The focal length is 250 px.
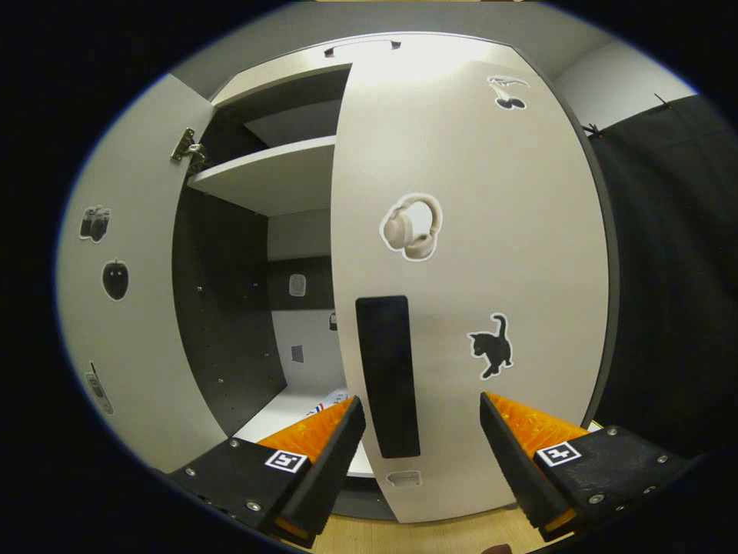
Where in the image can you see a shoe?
(324, 406)

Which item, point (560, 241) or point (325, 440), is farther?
point (560, 241)

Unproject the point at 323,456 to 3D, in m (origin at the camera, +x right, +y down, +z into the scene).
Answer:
(-0.025, 0.085, 0.076)

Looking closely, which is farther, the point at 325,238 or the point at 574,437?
the point at 325,238

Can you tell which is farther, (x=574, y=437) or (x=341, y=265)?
(x=341, y=265)

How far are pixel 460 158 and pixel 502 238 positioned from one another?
0.270 ft

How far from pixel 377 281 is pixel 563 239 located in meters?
0.160

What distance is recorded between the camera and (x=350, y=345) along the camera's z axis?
0.173 m

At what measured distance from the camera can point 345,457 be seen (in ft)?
0.302

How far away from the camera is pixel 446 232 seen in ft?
0.548

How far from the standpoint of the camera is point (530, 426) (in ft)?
0.251

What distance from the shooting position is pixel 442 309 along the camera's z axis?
0.551 feet

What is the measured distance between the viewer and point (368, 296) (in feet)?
0.568

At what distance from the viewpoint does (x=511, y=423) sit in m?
0.086

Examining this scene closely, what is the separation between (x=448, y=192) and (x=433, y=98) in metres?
0.122

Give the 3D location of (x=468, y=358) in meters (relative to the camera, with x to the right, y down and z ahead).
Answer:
(0.074, 0.071, 0.166)

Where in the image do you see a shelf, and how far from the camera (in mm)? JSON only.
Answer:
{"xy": [268, 173], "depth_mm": 293}

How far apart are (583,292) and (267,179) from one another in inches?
16.39

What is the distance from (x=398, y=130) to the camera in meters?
0.171
